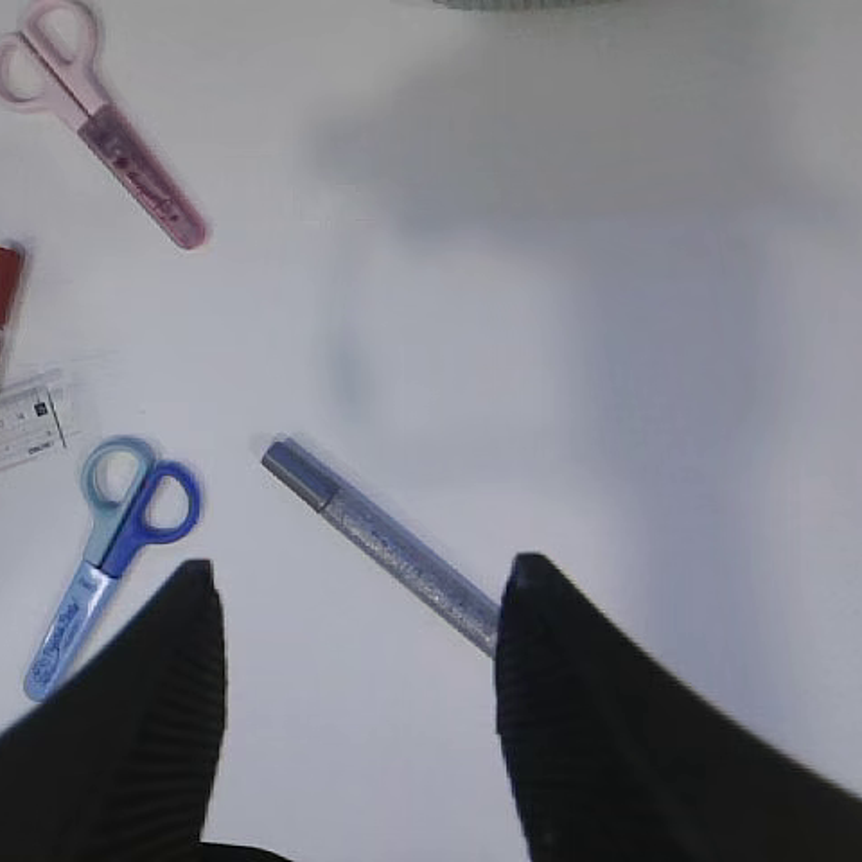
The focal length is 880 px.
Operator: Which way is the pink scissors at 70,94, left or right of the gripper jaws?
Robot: Left.
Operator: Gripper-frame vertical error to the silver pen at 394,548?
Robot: 125 millimetres down.
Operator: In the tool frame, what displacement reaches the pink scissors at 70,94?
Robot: 114 millimetres to the left / 35 millimetres up / 297 millimetres forward.
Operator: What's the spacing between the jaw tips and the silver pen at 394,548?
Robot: 231 millimetres.
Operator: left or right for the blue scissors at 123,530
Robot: Left.
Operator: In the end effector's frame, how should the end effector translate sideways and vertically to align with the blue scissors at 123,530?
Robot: 95 millimetres to the left / 134 millimetres down.
